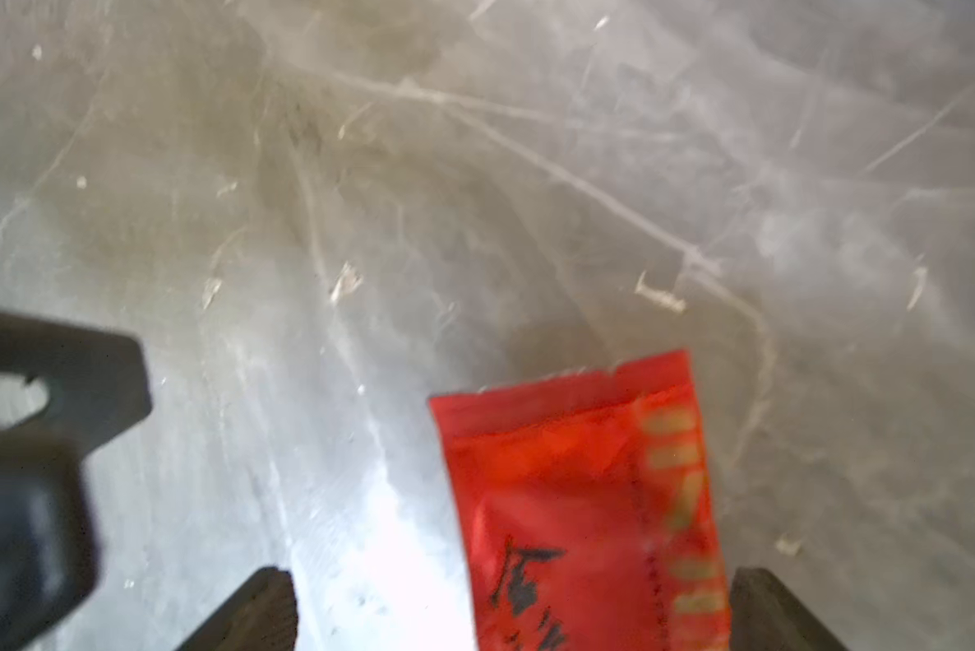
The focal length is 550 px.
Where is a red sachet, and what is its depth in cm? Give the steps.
Position in the image: (575, 455)
Opposite edges: (474, 602), (720, 561)
Apparent size = sqrt((720 - 474)**2 + (602 - 561)**2) = 249 px
Physical size ~ 5.0 cm
Distance = focal length * physical size / apparent size = 550 * 5.0 / 249 = 11.0 cm
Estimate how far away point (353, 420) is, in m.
0.153
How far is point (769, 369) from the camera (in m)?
0.135
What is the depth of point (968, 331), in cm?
12.8
